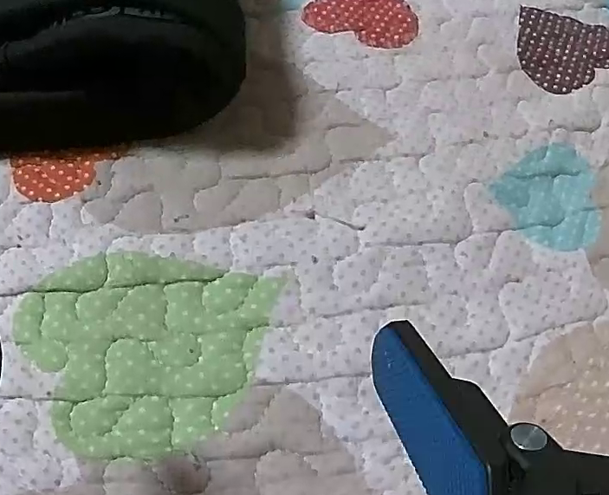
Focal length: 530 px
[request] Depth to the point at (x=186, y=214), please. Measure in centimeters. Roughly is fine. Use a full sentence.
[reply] The depth of the point at (x=186, y=214) is 21 centimeters.
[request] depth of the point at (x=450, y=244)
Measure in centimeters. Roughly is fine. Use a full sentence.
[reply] In this image, the depth of the point at (x=450, y=244) is roughly 20 centimeters.
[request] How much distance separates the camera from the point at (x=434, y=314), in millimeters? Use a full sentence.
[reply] The range from the camera to the point at (x=434, y=314) is 186 millimeters.
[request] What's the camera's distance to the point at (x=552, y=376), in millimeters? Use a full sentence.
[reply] Along the camera's viewing axis, the point at (x=552, y=376) is 173 millimeters out.
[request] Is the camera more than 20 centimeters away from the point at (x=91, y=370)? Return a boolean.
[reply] False
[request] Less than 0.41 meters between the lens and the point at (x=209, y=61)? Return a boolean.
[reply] True
